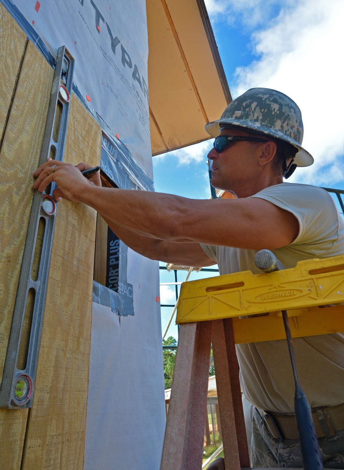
1. What's the camera's distance to the camouflage hard hat? In inches, please. Leave out the unit.
46.6
2. What's the camera's distance to the black sunglasses? In inches, please. Leave out the unit.
47.4
